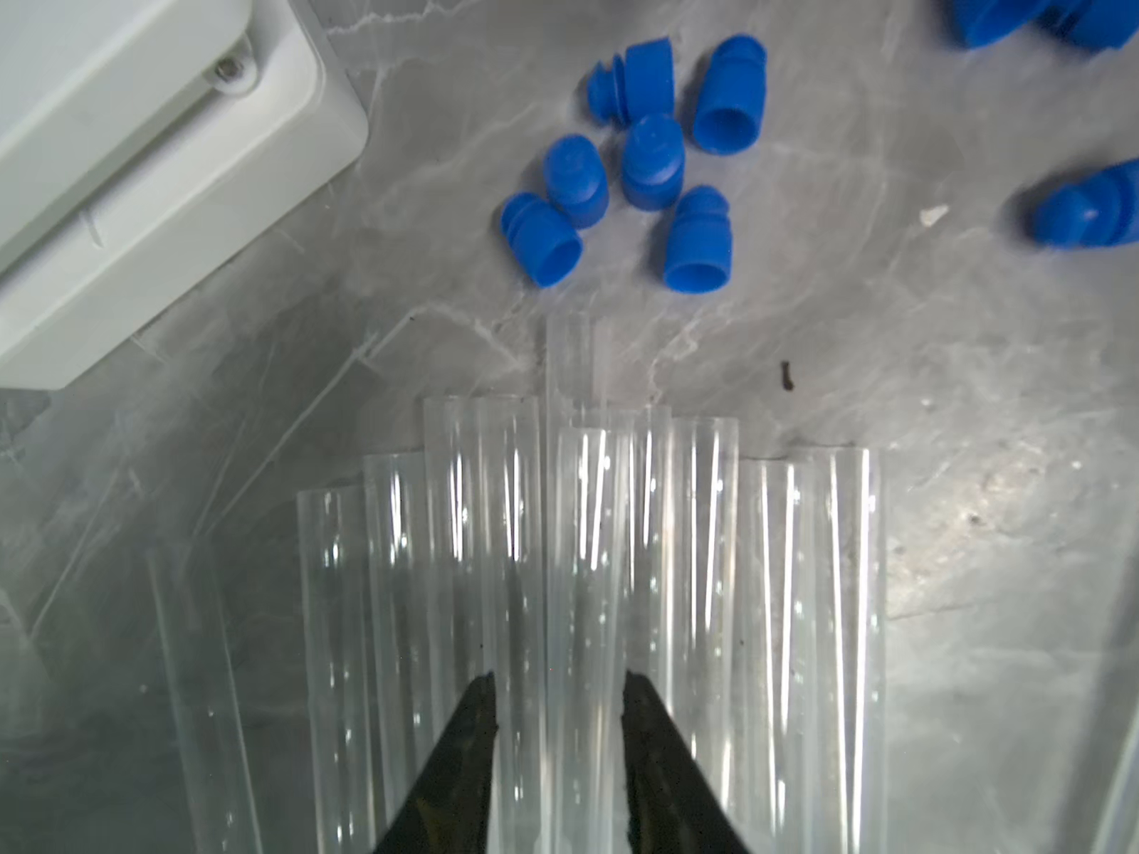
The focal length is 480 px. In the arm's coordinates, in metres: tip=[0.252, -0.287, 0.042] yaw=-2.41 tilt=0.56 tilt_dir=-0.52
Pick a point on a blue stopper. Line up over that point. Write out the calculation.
Blue stopper: pixel (728, 117)
Going straight down, the gripper lands at: (592, 642)
Error right in the image ~ 0.035 m
Error up in the image ~ 0.120 m
Image right, in the arm's axes = (cos(yaw), sin(yaw)) = (cos(-2.41), sin(-2.41)) = (-0.744, -0.668)
Image up, in the arm's axes = (-sin(yaw), cos(yaw)) = (0.668, -0.744)
Move = error right * image right + error up * image up = 0.035 * (-0.744, -0.668) + 0.120 * (0.668, -0.744) = (0.054, -0.113) m
Goal = tip + move = (0.252, -0.287) + (0.054, -0.113) = (0.306, -0.400) m
Distance to move = sqrt(0.054**2 + (-0.113)**2) = 0.125 m
Already lined up (within 0.02 m)? 0.125 >= 0.02, so no
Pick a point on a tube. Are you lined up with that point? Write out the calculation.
Tube: pixel (349, 808)
Going straight down, the gripper lands at: (592, 642)
Error right in the image ~ -0.072 m
Error up in the image ~ -0.049 m
Image right, in the arm's axes = (cos(yaw), sin(yaw)) = (cos(-2.41), sin(-2.41)) = (-0.744, -0.668)
Image up, in the arm's axes = (-sin(yaw), cos(yaw)) = (0.668, -0.744)
Move = error right * image right + error up * image up = -0.072 * (-0.744, -0.668) + (-0.049) * (0.668, -0.744) = (0.021, 0.085) m
Goal = tip + move = (0.252, -0.287) + (0.021, 0.085) = (0.273, -0.202) m
Distance to move = sqrt(0.021**2 + 0.085**2) = 0.088 m
Lined up (within 0.02 m)? 0.088 >= 0.02, so no
